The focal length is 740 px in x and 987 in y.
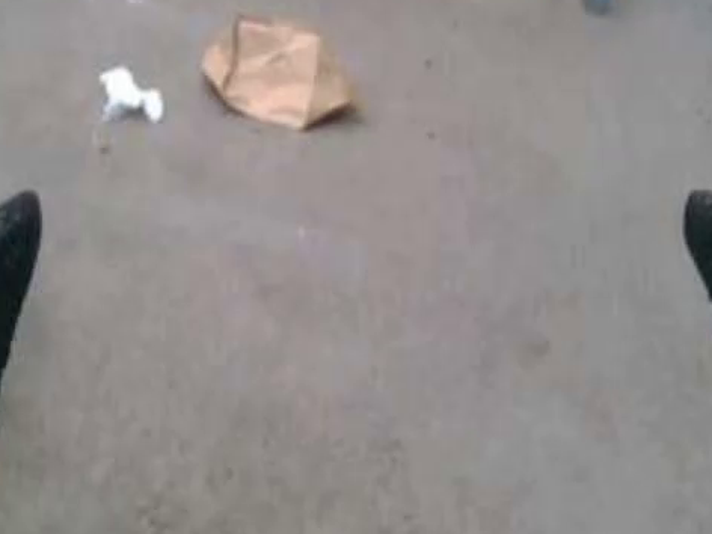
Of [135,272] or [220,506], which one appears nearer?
[220,506]

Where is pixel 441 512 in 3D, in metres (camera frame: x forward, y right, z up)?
(0.501, 0.055, -0.121)

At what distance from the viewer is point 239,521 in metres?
0.47

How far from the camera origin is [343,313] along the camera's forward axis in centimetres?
63.0

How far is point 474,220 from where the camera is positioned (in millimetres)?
752

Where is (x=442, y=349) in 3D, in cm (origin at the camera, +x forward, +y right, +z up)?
(61.4, 6.9, -5.0)

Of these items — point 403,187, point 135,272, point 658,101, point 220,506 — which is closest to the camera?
point 220,506

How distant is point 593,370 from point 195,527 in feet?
1.09

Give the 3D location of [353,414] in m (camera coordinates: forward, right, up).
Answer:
(0.550, -0.003, -0.081)

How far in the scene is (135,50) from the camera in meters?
0.97

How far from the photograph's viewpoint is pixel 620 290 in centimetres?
69.1

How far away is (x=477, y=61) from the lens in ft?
3.46

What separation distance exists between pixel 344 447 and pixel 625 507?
0.19m

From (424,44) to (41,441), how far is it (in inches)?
29.24

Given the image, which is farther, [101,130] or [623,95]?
[623,95]

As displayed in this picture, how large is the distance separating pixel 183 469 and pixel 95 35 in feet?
2.18

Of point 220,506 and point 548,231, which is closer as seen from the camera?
point 220,506

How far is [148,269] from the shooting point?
0.64 meters

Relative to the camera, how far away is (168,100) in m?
0.87

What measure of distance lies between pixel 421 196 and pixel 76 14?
600mm

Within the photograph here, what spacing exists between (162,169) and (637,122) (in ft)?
1.95

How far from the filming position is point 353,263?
2.235 ft

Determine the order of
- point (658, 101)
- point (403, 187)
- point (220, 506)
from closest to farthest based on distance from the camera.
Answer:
point (220, 506), point (403, 187), point (658, 101)
